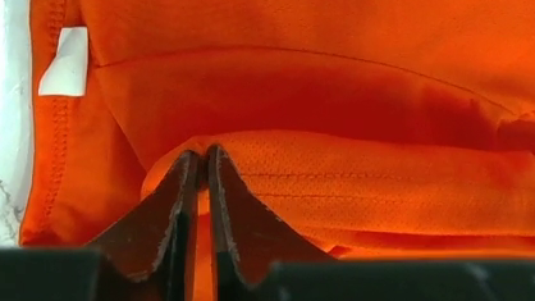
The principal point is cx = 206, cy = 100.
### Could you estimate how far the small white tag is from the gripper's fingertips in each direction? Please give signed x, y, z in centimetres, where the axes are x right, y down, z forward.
(-4.9, -2.6, 2.8)

